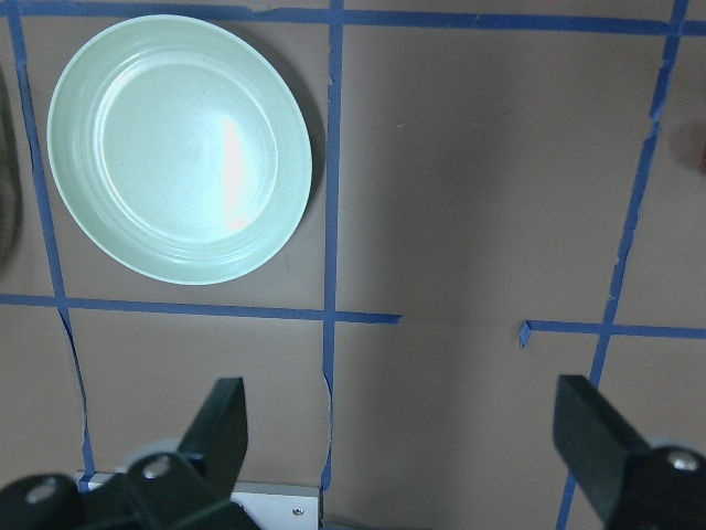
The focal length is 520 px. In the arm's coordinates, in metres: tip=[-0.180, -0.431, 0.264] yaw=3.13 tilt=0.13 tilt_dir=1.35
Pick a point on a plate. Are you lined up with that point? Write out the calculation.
Plate: pixel (178, 138)
Going straight down, the gripper lands at: (391, 203)
Error right in the picture ~ -0.162 m
Error up in the picture ~ 0.054 m
Picture right, in the arm's axes = (cos(yaw), sin(yaw)) = (cos(3.13), sin(3.13)) = (-1.000, 0.012)
Picture up, in the arm's axes = (-sin(yaw), cos(yaw)) = (-0.012, -1.000)
Move = error right * picture right + error up * picture up = -0.162 * (-1.000, 0.012) + 0.054 * (-0.012, -1.000) = (0.161, -0.056) m
Target = tip + move = (-0.180, -0.431) + (0.161, -0.056) = (-0.019, -0.487) m
Distance to move = sqrt(0.161**2 + (-0.056)**2) = 0.170 m
Lined up (within 0.02 m)? 0.170 >= 0.02, so no
